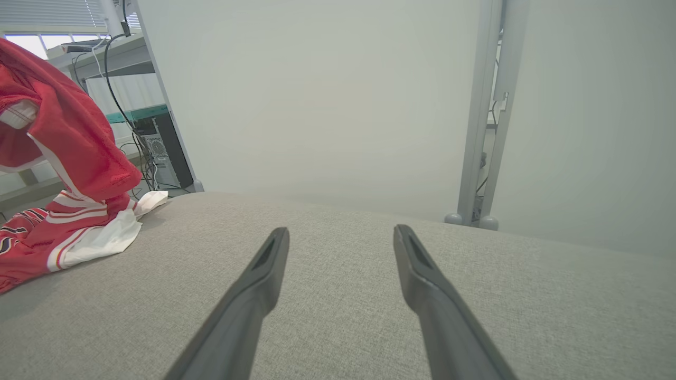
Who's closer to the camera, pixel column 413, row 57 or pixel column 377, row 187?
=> Pixel column 413, row 57.
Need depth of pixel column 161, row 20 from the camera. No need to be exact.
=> 30 inches.
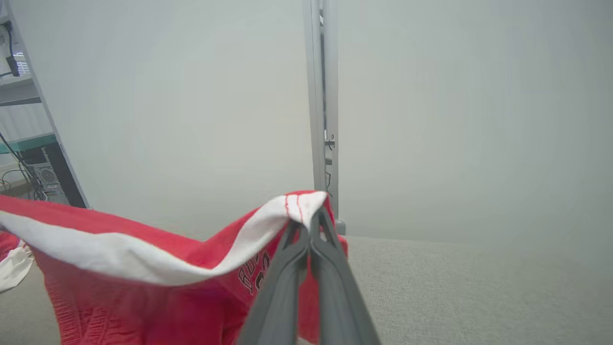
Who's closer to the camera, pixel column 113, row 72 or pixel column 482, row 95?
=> Pixel column 482, row 95.
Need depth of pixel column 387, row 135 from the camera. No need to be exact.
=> 24 inches.
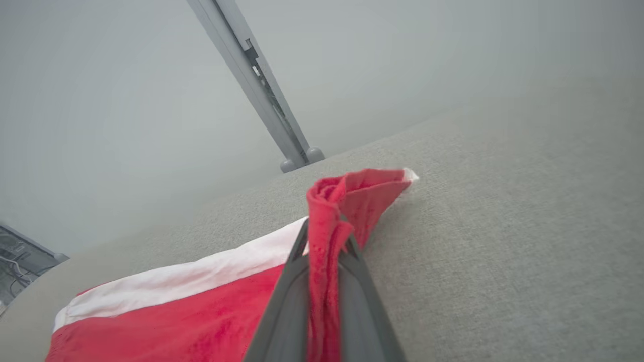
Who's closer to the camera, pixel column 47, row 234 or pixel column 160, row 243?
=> Pixel column 160, row 243.
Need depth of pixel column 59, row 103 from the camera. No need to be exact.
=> 21 inches.
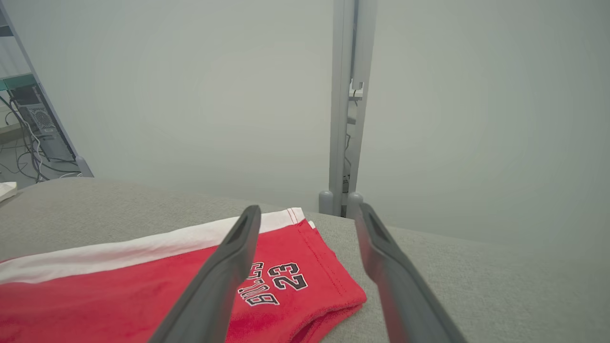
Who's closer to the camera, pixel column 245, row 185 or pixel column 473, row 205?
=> Pixel column 473, row 205.
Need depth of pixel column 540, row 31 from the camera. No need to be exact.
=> 14 inches.
